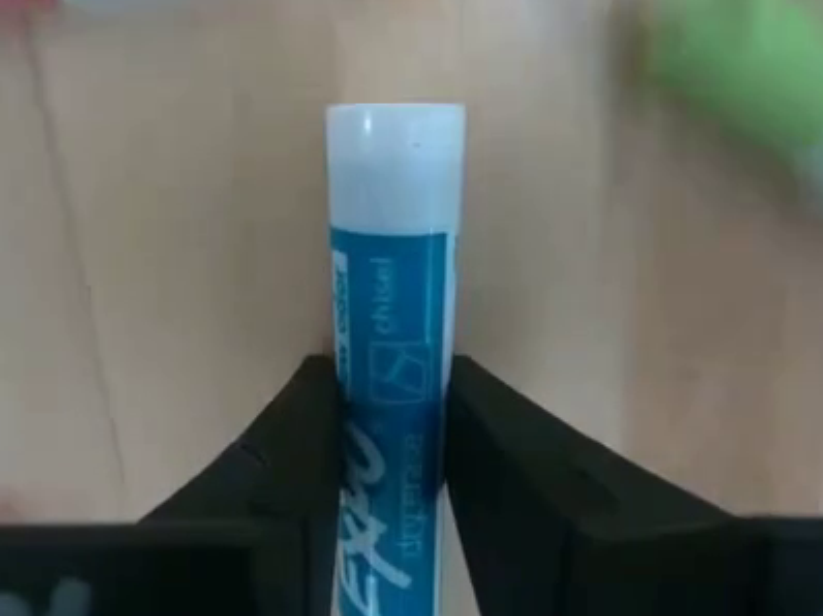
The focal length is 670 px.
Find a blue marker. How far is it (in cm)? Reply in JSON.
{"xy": [389, 414], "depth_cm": 9.0}
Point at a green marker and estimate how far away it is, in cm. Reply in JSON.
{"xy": [819, 85], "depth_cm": 8.4}
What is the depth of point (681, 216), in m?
0.10
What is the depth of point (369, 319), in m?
0.09
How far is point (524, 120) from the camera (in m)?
0.10
